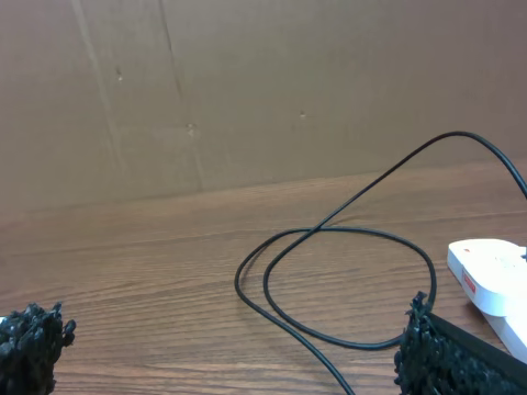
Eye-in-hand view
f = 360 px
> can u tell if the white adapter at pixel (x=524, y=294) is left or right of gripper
right
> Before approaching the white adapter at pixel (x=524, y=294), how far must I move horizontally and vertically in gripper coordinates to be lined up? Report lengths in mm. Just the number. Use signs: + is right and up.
214, -103
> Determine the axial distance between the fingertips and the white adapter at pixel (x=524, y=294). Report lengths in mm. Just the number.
137
